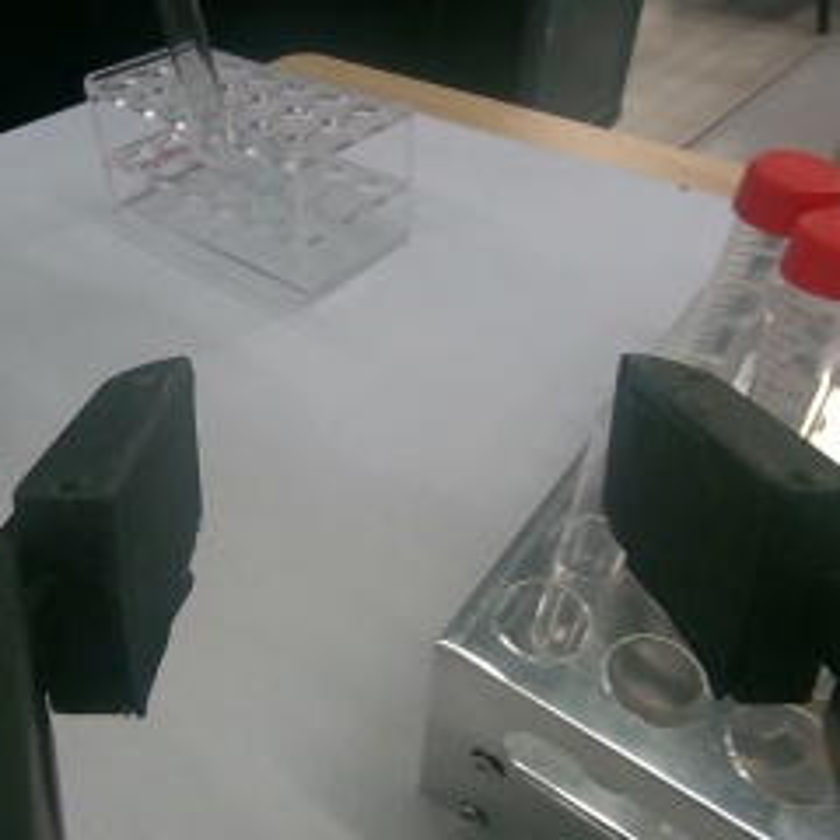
### Estimate the red cap located at (796, 183)'s real width, not how big it looks in the image. Answer in millimetres.
17 mm, roughly.

### Camera-to-red cap located at (796, 183) range? Answer in millimetres.
It's 159 mm away.

